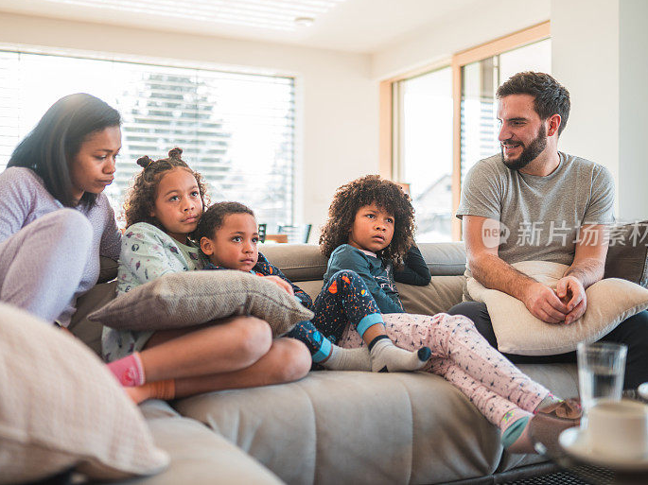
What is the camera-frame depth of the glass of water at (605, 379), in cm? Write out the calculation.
Edge pixels: (579, 343), (583, 427)
True size across the view ≈ 13.2 cm
Apparent size = sqrt((583 - 579)^2 + (427 - 343)^2) = 84 px
Focal length ≈ 610 px
Distance = focal length * true size / apparent size = 610 * 13.2 / 84 = 95.9 cm
